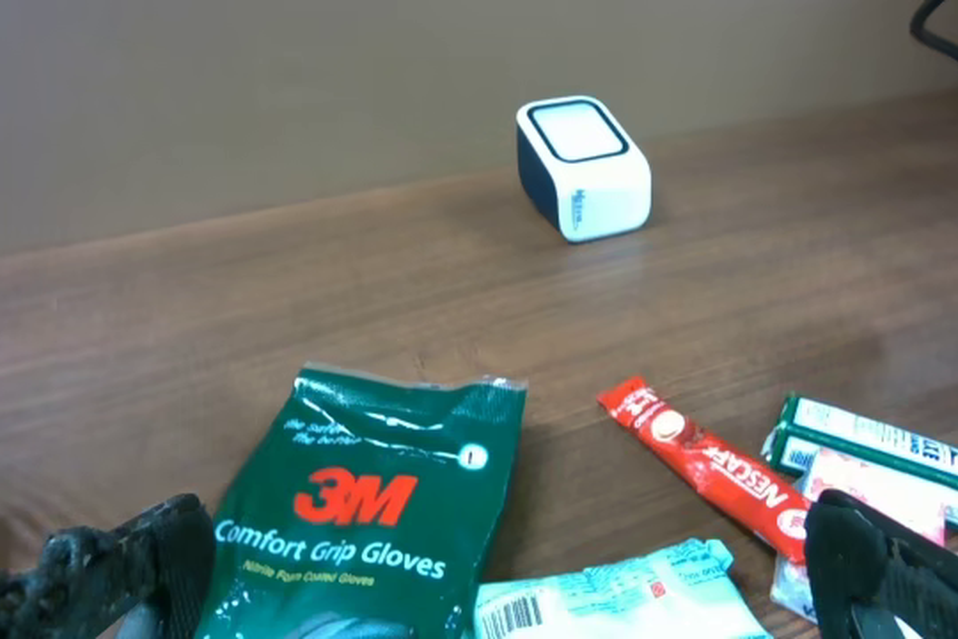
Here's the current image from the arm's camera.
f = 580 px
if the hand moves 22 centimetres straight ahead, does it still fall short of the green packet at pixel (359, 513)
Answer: no
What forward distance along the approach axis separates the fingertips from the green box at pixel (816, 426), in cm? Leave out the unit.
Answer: 16.0
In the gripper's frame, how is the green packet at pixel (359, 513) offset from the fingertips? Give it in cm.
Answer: 7.0 to the left, 12.2 down, 12.5 forward
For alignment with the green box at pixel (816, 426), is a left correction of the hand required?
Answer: no
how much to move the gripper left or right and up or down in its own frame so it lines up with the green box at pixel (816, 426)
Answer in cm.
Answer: 15.0 to the right, 9.9 down
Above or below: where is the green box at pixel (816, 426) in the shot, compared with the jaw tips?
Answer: above
